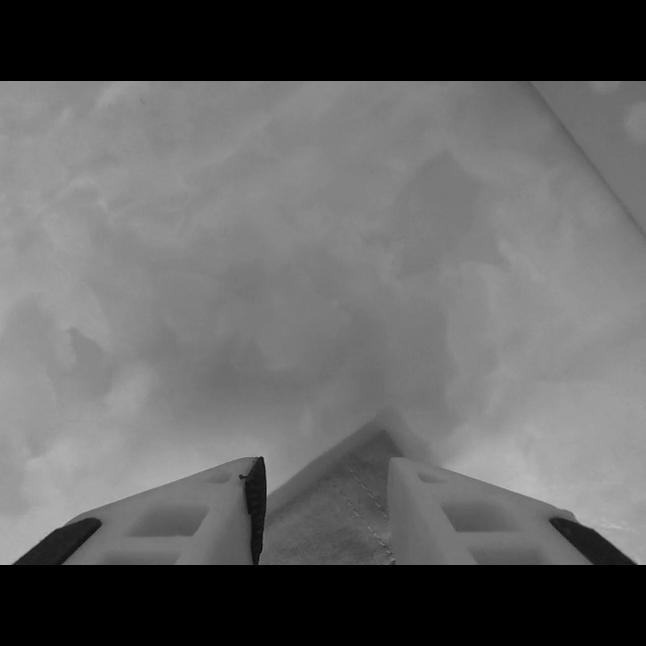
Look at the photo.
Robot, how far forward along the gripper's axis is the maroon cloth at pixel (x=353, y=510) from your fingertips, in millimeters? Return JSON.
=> {"estimate_mm": 10}
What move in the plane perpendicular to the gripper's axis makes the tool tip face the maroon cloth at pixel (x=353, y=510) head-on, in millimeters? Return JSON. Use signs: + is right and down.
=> {"right_mm": 8, "down_mm": 23}
